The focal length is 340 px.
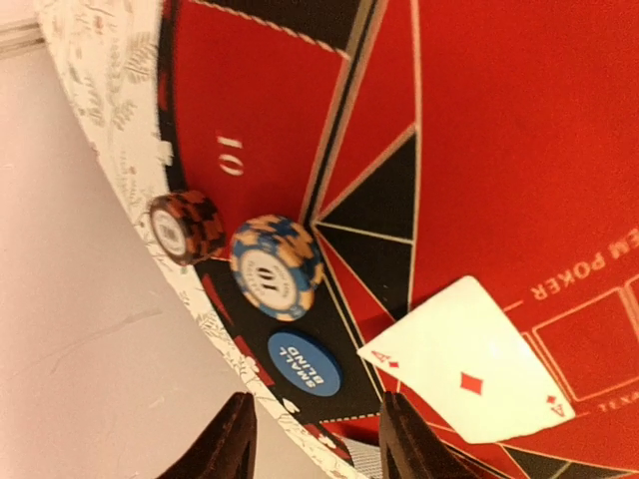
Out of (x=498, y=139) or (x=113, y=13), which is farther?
(x=113, y=13)

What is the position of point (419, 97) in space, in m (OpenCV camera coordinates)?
(0.030, -0.040, 0.091)

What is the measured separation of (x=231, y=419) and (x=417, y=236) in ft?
0.266

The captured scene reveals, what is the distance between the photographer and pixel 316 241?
0.456 ft

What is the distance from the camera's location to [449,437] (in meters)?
0.148

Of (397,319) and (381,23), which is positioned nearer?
(381,23)

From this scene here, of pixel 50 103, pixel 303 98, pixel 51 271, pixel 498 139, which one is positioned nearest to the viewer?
pixel 498 139

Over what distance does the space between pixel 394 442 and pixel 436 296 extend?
5.6 cm

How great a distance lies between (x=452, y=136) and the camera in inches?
3.58

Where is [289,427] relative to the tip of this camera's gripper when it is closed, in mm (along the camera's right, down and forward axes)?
(-24, 107, 157)

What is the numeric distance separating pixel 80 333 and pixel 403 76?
0.993ft

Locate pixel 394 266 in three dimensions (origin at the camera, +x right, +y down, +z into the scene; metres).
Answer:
(0.029, 0.012, 0.123)

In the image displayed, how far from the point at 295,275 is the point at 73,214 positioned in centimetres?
26.5

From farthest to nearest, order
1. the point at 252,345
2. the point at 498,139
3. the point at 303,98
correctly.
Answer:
the point at 252,345 → the point at 303,98 → the point at 498,139

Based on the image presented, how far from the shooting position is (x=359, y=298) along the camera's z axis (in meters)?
0.140

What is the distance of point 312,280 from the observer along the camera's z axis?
13.8 centimetres

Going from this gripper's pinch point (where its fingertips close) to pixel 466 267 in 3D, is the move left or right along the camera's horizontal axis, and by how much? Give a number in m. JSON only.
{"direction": "right", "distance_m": 0.050}

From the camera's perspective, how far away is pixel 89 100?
21.0 centimetres

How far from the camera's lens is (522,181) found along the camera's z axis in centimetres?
8.4

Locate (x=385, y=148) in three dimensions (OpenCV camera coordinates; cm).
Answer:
(2.2, -2.8, 10.4)

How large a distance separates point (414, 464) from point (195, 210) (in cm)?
14.3

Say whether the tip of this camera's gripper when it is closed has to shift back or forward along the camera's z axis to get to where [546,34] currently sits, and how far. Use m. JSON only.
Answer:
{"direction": "back", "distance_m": 0.031}

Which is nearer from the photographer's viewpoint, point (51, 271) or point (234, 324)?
point (234, 324)

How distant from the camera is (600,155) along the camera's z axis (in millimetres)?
68

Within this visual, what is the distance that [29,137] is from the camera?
0.249 metres

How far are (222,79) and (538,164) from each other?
12.1 centimetres

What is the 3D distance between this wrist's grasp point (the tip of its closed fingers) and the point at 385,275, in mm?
56
